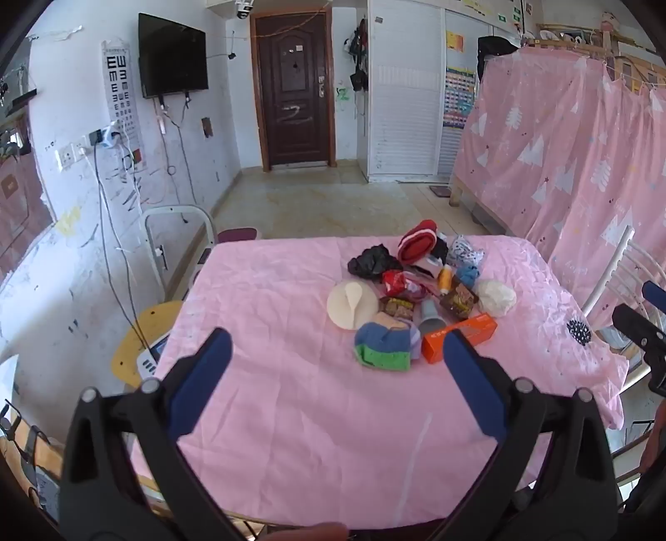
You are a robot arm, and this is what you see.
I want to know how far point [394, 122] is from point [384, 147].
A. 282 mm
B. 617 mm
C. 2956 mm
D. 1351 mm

A. 282 mm

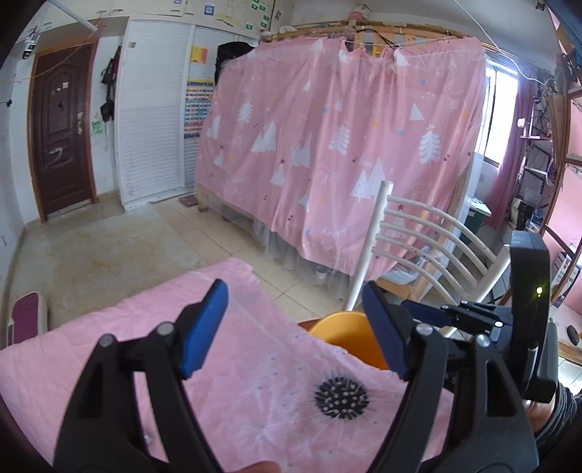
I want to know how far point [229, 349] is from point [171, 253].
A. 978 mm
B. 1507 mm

B. 1507 mm

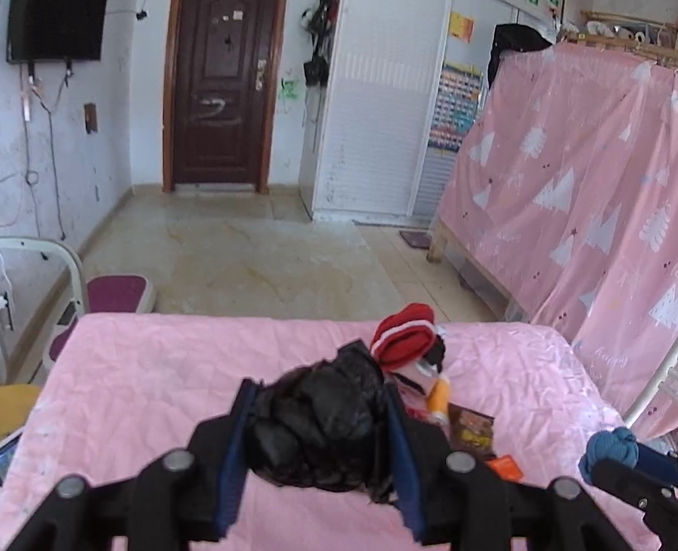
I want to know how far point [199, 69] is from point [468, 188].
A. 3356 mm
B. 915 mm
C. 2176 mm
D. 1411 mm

C. 2176 mm

